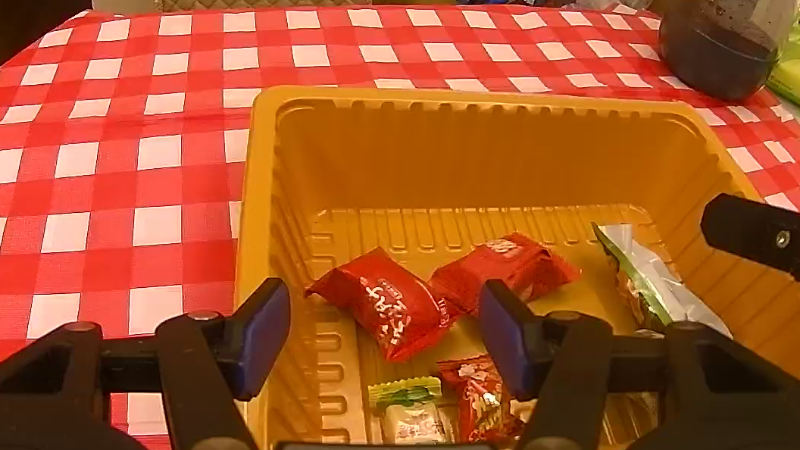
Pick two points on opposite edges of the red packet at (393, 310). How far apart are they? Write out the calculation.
True size: about 5.5 cm
Endpoints: (337, 266), (434, 343)
Apparent size = sqrt((434 - 337)^2 + (343 - 266)^2) = 124 px
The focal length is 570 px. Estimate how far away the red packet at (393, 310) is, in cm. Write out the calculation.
Depth = focal length * true size / apparent size = 570 * 5.5 / 124 = 25.3 cm
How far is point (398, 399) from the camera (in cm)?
22.4
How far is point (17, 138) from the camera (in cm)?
32.5
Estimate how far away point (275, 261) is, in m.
0.216
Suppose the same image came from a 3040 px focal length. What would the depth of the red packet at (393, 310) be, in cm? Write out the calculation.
Depth = focal length * true size / apparent size = 3040 * 5.5 / 124 = 134.8 cm
